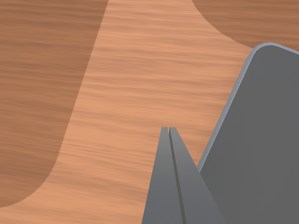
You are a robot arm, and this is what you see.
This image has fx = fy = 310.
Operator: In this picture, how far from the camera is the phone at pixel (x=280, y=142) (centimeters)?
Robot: 14.1 centimeters
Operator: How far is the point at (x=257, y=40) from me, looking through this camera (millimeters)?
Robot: 157 millimeters
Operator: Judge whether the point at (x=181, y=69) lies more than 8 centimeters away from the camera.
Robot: Yes
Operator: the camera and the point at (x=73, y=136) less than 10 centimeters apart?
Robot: No
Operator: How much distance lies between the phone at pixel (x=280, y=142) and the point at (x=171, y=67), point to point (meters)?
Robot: 0.063 meters
